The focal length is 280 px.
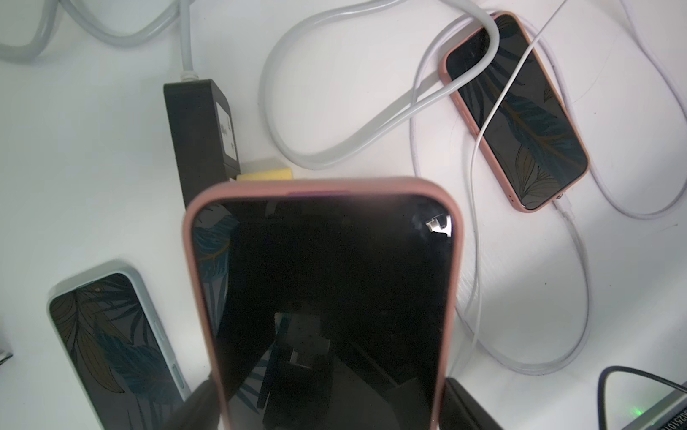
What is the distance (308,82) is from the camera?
0.239 metres

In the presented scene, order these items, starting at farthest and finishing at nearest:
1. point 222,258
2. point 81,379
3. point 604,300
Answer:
point 604,300, point 81,379, point 222,258

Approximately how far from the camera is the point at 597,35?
0.270m

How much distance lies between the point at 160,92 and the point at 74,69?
0.067 meters

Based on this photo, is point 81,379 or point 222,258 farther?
point 81,379

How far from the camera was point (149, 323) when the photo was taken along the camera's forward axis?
22.0cm

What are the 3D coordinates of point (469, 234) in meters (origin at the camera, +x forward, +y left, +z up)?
(0.262, -0.113, -0.017)

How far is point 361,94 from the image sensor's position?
245 mm

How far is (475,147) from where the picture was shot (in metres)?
0.254

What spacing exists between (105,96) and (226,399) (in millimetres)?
251

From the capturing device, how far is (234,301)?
76 mm

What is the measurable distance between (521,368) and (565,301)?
0.072 meters

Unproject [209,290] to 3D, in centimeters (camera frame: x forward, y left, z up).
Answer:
(7.5, 3.7, -2.0)

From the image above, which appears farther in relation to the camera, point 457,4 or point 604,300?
point 604,300

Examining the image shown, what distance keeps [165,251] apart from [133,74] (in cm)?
13.6

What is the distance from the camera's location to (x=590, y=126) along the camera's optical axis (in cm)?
27.2

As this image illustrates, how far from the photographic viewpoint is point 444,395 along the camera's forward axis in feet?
0.289

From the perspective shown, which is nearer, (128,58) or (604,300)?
(128,58)

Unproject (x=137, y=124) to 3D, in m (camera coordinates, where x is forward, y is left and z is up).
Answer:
(0.223, 0.168, 0.068)

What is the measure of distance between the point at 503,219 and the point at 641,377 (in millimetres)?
210

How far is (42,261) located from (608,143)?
501 millimetres

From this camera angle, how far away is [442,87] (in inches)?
9.98

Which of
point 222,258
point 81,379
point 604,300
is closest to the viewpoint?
point 222,258
